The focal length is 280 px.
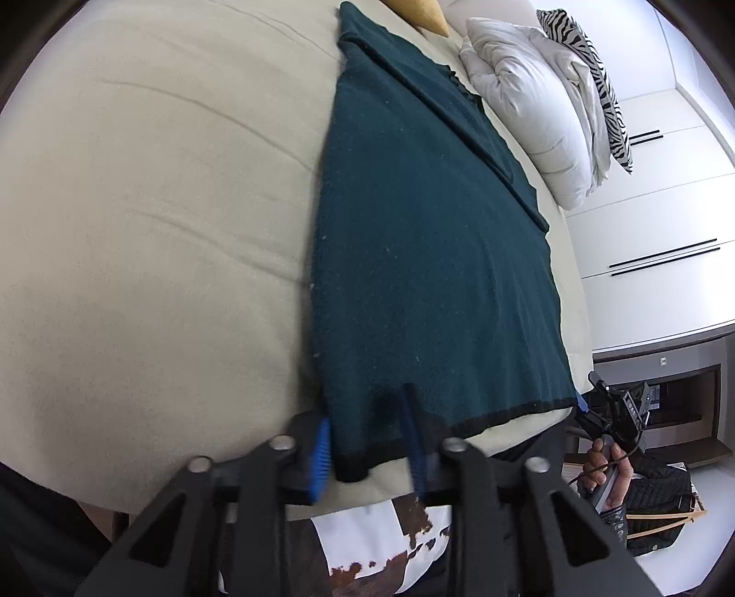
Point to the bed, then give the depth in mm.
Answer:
(152, 193), 70 mm

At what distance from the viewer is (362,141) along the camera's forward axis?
14.7 centimetres

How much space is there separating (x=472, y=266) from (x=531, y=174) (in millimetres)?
587

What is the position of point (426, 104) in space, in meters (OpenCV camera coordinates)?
(0.059, -0.216, 0.224)

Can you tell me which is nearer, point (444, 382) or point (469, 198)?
point (444, 382)

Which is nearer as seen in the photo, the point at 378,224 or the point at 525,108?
the point at 378,224

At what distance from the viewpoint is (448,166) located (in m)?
0.216

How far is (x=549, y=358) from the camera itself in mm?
289

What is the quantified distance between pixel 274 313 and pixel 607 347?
6.166 feet

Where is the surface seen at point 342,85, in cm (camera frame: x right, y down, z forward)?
(-1.8, -16.1, 14.7)

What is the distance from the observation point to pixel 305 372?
102 millimetres

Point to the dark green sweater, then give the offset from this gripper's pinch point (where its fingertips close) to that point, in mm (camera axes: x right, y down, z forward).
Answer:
(432, 257), offset (39, -70, 36)

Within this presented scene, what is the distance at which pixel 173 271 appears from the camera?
7.4 cm

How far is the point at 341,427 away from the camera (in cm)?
10.1

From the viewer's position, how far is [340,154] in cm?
13.3

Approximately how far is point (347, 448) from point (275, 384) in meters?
0.039

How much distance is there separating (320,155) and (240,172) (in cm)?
4.7

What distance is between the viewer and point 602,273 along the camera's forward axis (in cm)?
131.2
